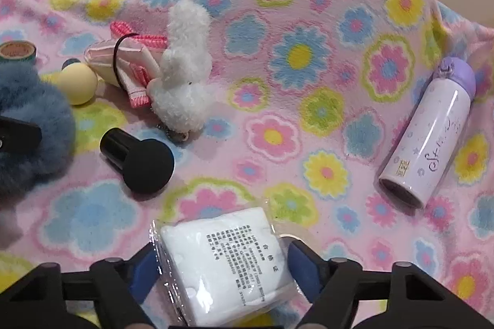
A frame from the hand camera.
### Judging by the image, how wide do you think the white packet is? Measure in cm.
5

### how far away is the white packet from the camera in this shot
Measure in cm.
12

